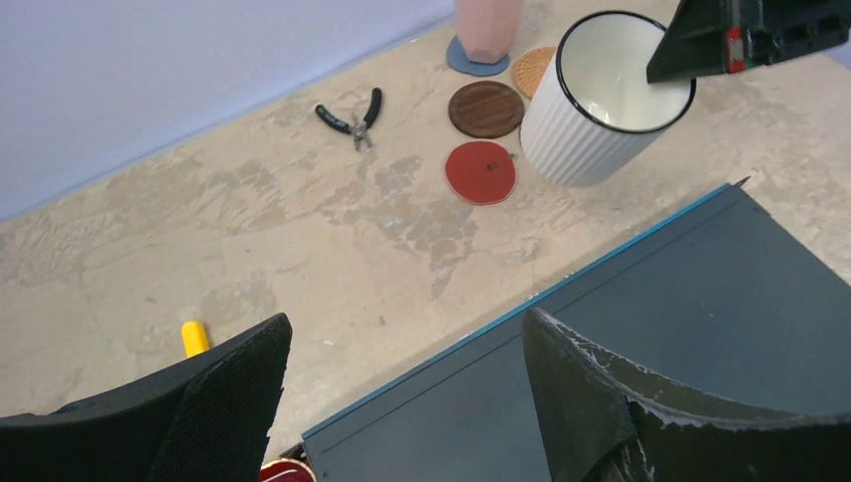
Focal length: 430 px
<question>How much more forward travel do the fingers need to be level with the red coaster near (x=480, y=166)? Roughly is fine.</question>
<answer>31 cm</answer>
<question>Side offset from my fingertips to the red coaster near (x=480, y=166)? Roughly is fine.</question>
<answer>Right by 6 cm</answer>
<question>The distance from the gripper fingertips to the dark brown coaster near (x=486, y=104) is what? Roughly is fine.</question>
<answer>43 cm</answer>
<question>Compared with the jaws, is the black handle near (x=326, y=115) on the left or the right?</question>
<answer>Left</answer>
<question>What is the forward (approach-axis) distance from the jaw tips to the black handle near (x=326, y=115)? Roughly is fine.</question>
<answer>38 cm</answer>
